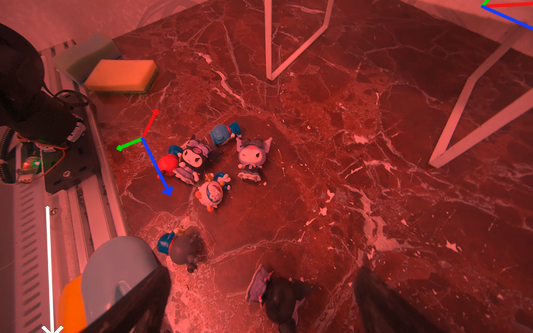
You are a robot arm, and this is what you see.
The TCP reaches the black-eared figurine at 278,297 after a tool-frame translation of 19 mm right, 95 mm down and 45 mm forward.
